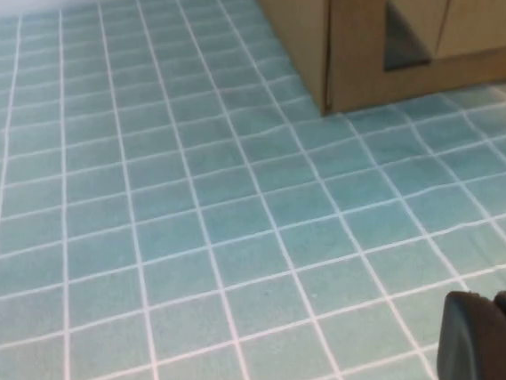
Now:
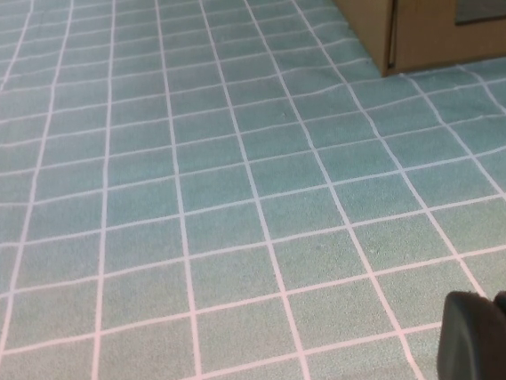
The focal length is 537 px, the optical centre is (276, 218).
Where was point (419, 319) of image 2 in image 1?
[354, 359]
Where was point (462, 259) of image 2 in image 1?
[392, 300]
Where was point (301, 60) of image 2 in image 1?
[247, 98]
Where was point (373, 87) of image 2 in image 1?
[313, 128]
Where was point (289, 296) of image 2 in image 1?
[241, 343]
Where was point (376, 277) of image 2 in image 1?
[318, 321]
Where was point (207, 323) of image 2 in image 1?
[168, 374]
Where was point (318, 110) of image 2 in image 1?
[264, 152]
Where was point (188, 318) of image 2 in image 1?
[150, 369]
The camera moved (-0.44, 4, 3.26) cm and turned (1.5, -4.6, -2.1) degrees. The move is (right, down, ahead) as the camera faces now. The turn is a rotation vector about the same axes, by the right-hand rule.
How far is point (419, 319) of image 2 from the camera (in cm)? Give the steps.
Match in image 1: (354, 359)
Lens distortion: small
Without the rotation = (354, 359) rotated by (-1.5, 4.6, 2.1) degrees = (394, 380)
Parallax in y = 380 − 319 = 61 px
Pixels from centre = 380 − 218 = 162 px
Depth = (focal length × move down − pixels from centre × move ahead) ÷ parallax = (537 × 4 − 162 × 3.26) ÷ 61 = (2148 − 528.12) ÷ 61 = 1619.88 ÷ 61 = 26.6 cm
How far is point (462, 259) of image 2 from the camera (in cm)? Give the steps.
Match in image 1: (392, 300)
Lens distortion: small
Without the rotation = (392, 300) rotated by (-1.5, 4.6, 2.1) degrees = (435, 321)
Parallax in y = 321 − 259 = 62 px
Pixels from centre = 321 − 218 = 103 px
Depth = (focal length × move down − pixels from centre × move ahead) ÷ parallax = (537 × 4 − 103 × 3.26) ÷ 62 = (2148 − 335.78) ÷ 62 = 1812.22 ÷ 62 = 29.2 cm
